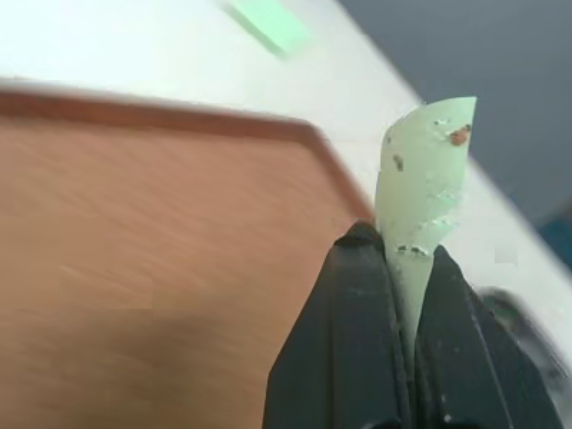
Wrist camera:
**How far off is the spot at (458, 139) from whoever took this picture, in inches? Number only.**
3.0

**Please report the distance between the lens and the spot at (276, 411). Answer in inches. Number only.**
2.5

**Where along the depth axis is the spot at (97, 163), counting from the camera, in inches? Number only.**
8.7

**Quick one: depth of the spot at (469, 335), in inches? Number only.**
2.6

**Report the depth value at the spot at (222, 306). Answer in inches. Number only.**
8.3

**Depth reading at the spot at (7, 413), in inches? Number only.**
5.7

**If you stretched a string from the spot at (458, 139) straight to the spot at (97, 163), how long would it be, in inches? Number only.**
6.8

